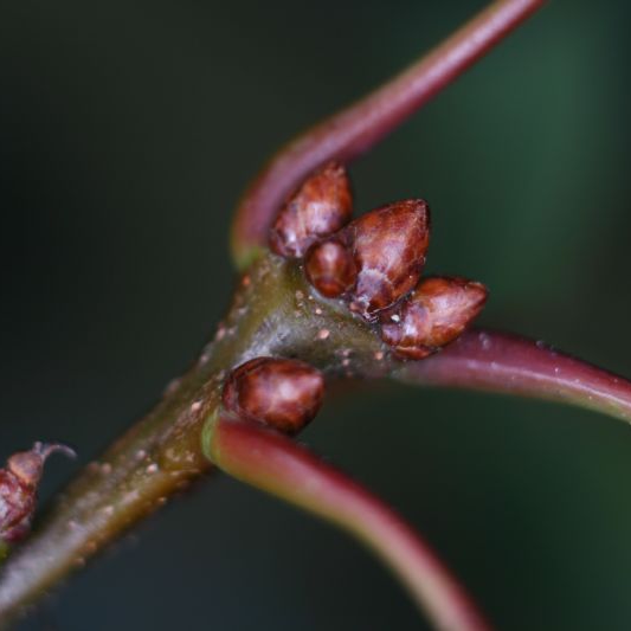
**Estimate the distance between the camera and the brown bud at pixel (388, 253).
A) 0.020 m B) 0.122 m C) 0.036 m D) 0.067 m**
D) 0.067 m

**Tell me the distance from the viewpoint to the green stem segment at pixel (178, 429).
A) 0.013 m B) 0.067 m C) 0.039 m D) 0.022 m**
B) 0.067 m

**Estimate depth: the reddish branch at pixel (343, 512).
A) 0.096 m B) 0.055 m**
B) 0.055 m

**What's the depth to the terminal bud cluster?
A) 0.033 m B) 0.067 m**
B) 0.067 m

